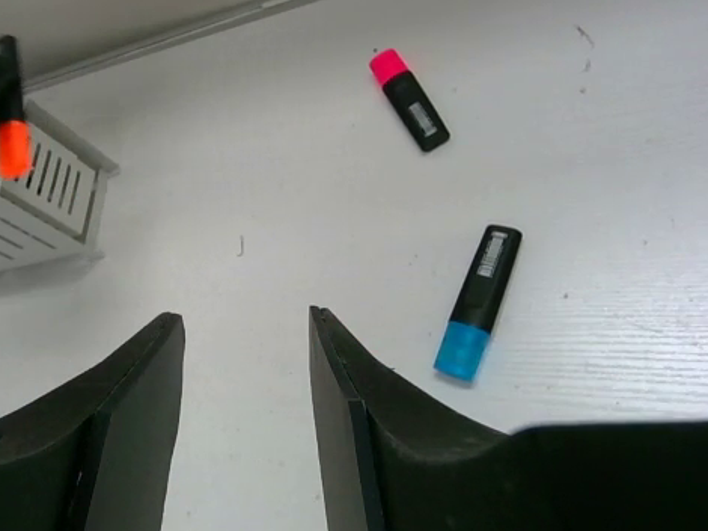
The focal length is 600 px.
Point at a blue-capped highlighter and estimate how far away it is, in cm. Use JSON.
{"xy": [485, 282], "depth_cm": 38.1}
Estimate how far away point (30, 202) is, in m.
0.531
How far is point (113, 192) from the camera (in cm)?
63.3
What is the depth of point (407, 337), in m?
0.407
